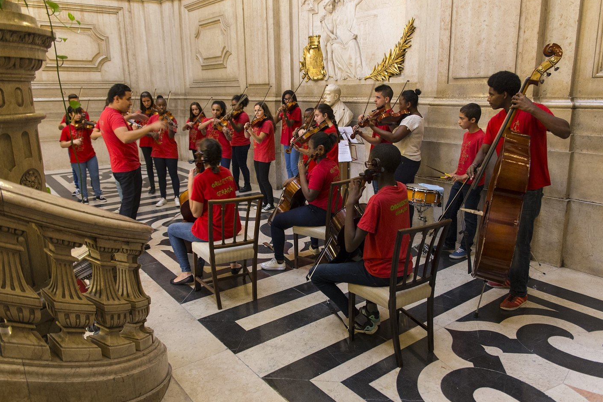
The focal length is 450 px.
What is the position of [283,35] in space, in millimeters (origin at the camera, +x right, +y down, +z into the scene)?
(-297, -2747, 7423)

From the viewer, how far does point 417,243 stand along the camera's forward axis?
4.85m

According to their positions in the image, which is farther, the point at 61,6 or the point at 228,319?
the point at 61,6

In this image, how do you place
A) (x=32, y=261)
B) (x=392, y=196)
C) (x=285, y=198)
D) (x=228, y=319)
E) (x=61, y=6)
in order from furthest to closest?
(x=61, y=6), (x=285, y=198), (x=228, y=319), (x=392, y=196), (x=32, y=261)

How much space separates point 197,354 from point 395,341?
127cm

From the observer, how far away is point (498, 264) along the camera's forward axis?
10.1 ft

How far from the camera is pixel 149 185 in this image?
8123 mm

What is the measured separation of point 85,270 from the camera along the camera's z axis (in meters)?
2.35

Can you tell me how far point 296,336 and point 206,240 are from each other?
1.11m

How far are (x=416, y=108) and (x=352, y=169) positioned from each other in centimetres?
176

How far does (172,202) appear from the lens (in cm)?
706

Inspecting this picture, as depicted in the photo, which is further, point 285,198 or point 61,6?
point 61,6

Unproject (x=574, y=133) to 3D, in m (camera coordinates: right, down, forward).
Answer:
(2.46, -0.60, 4.02)

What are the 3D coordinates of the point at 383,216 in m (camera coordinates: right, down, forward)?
(0.48, 0.09, 2.63)

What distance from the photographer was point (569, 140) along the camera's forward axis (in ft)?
13.2

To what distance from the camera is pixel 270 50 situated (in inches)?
298

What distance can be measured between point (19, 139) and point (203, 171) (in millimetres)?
1949

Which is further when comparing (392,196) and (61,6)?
(61,6)

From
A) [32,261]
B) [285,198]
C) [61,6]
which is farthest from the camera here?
[61,6]

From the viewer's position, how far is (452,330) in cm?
316

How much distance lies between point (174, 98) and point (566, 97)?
30.0 ft

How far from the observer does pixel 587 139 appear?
396 centimetres

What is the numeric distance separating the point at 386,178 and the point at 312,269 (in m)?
0.84
